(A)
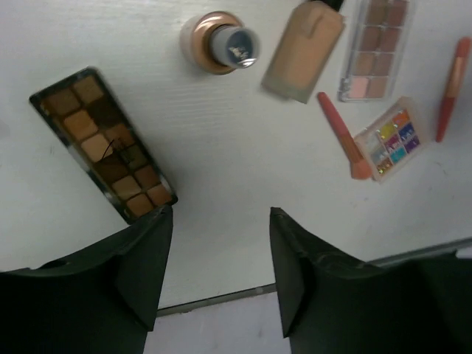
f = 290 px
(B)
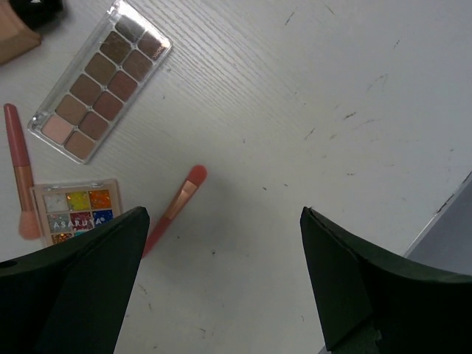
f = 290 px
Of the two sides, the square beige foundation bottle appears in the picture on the left.
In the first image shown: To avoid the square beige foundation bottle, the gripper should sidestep left.
